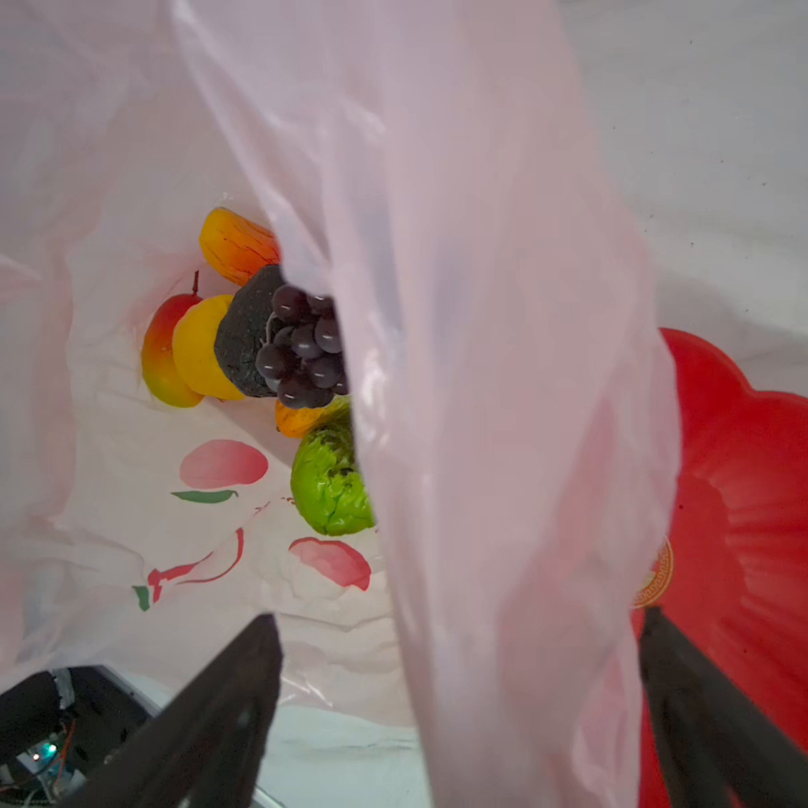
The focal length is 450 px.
Measure the sideways offset of the red dish seen at (807, 523) from the jaws. [mm] 185 mm right.
Camera-to-red dish seen at (807, 523) range? [mm] 240 mm.
